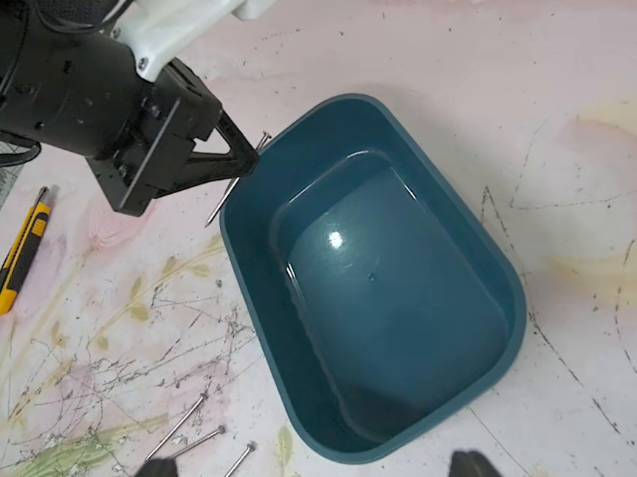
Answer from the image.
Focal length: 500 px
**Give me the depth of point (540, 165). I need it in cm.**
~37.9 centimeters.

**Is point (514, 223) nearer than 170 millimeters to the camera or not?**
No.

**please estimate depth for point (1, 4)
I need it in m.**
~0.183 meters.

